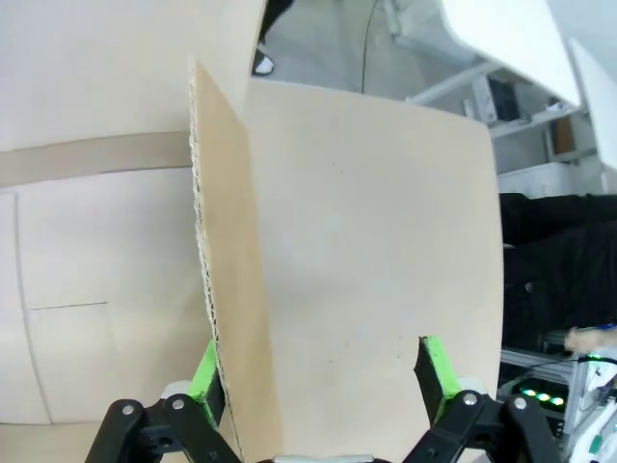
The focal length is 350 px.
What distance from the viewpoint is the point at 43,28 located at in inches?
4.86

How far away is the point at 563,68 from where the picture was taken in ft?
2.289

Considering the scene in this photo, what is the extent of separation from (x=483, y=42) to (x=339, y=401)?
26.27 inches

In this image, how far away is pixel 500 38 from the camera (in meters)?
0.568

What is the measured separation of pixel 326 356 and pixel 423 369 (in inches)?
10.46

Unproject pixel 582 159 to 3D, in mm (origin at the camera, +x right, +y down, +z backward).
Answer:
(1399, -413, -1352)

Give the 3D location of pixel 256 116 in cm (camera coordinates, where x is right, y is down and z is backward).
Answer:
(-5.6, -13.4, -35.6)

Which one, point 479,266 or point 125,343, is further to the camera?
point 479,266

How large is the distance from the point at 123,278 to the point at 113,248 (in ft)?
0.099

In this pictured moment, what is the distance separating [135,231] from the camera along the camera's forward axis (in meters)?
0.303

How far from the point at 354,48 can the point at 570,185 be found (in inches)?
49.26

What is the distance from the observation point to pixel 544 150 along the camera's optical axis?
78.81 inches

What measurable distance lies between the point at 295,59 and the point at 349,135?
1138 mm

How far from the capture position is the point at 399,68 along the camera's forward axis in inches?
61.29

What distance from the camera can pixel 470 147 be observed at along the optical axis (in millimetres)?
488

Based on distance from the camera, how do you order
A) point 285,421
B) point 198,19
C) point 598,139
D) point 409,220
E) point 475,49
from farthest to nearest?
point 598,139
point 475,49
point 409,220
point 285,421
point 198,19

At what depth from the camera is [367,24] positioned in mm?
1502

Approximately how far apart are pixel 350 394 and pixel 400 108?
1.219ft

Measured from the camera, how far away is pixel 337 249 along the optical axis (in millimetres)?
388

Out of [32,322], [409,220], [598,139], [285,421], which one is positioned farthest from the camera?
[598,139]

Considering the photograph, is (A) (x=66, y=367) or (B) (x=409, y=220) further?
(B) (x=409, y=220)

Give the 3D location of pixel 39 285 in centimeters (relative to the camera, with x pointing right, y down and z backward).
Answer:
(-26.0, 4.3, -26.2)

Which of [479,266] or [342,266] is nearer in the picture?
[342,266]
